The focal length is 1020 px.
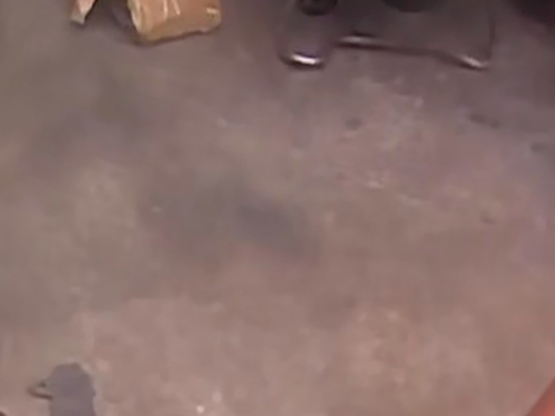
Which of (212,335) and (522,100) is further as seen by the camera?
(522,100)

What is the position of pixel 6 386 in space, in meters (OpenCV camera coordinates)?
(-0.188, 0.124, 0.693)

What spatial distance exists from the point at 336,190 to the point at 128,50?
0.979ft

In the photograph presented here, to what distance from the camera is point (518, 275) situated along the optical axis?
2.777ft

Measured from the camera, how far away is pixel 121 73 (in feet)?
3.441

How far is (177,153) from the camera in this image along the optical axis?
3.198ft

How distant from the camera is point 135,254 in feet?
2.746

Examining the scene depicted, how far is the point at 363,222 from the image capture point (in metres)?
0.883

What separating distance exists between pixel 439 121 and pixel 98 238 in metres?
0.360

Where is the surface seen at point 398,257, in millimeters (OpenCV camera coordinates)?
(101, 42, 858)

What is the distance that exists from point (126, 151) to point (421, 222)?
0.279 metres

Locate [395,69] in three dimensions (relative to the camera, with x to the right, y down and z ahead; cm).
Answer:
(11.8, -13.9, 104.3)

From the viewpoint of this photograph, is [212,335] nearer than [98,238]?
Yes

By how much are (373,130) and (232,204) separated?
0.167m

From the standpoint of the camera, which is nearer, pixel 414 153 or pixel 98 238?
pixel 98 238

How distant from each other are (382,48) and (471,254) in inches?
11.53

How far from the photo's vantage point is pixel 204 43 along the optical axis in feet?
3.549

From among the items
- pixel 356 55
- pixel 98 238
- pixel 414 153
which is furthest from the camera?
pixel 356 55

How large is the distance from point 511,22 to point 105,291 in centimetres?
55.0

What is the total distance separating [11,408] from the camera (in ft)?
2.226

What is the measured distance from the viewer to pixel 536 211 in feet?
2.928

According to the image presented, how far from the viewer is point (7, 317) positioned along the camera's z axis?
763mm

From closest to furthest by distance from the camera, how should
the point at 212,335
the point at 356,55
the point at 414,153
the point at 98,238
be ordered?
the point at 212,335 < the point at 98,238 < the point at 414,153 < the point at 356,55
